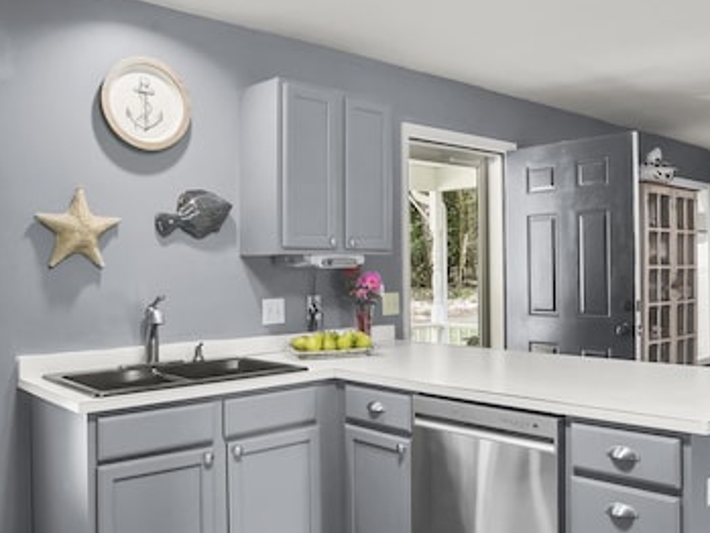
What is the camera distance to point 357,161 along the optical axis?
138 inches

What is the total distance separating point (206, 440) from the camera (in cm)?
263

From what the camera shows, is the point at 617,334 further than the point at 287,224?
Yes

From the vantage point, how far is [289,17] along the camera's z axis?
3.34 m

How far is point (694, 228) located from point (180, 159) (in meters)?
4.59

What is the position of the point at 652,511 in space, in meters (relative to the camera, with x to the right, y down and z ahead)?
(0.80, 0.65, 1.98)

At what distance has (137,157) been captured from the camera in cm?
314

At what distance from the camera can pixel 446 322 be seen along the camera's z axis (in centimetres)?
512

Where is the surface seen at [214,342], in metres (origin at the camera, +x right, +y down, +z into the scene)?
(-0.61, 0.33, 3.32)

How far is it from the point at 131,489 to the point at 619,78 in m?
3.57

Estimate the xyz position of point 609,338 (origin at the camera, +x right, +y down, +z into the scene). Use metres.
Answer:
(1.45, 0.41, 4.21)

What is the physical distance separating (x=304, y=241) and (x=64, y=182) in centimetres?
99

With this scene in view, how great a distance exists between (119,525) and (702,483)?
177cm

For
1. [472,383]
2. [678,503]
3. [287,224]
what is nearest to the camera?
[678,503]

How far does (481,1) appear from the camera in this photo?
313 cm

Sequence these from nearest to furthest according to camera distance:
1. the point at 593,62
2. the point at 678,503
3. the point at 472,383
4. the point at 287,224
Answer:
1. the point at 678,503
2. the point at 472,383
3. the point at 287,224
4. the point at 593,62

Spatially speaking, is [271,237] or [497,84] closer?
[271,237]

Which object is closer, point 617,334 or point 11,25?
point 11,25

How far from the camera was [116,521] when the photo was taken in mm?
2457

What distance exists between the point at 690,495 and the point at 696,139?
5517 millimetres

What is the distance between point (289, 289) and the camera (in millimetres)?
3616

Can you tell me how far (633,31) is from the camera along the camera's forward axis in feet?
11.6

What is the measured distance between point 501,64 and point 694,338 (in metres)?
3.19
